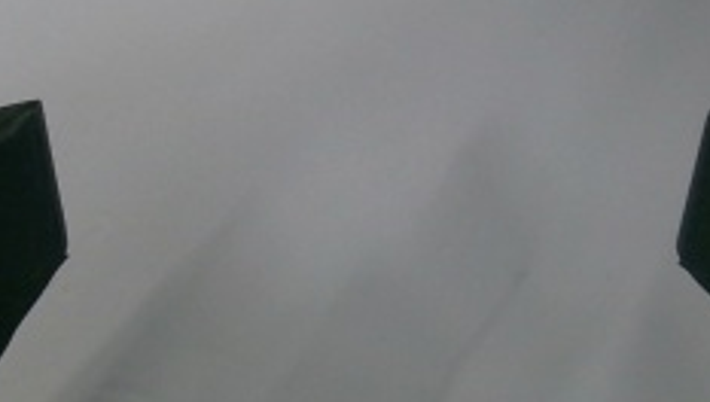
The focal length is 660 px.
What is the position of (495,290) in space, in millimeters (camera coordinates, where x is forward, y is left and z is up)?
(135, -28, -18)

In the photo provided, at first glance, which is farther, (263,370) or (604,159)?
(604,159)

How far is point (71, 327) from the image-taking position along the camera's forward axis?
12.4 centimetres

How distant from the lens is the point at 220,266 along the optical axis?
0.132m

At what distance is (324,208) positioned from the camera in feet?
0.458

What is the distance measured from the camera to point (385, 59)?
0.519 ft

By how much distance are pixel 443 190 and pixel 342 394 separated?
0.048 m

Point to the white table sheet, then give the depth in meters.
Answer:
(367, 10), 0.164 meters

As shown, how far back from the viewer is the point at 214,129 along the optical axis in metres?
0.145

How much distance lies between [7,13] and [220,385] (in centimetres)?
10.3

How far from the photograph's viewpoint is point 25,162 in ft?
0.272

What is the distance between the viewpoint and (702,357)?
0.438 feet

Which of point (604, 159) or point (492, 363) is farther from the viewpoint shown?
point (604, 159)

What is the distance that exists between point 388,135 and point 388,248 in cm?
2.7

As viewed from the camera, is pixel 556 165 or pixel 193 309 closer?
pixel 193 309

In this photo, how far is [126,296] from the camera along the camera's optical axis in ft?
0.418

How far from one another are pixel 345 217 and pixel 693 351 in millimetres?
73

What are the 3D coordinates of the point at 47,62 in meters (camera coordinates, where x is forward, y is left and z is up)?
(0.148, 0.072, 0.032)
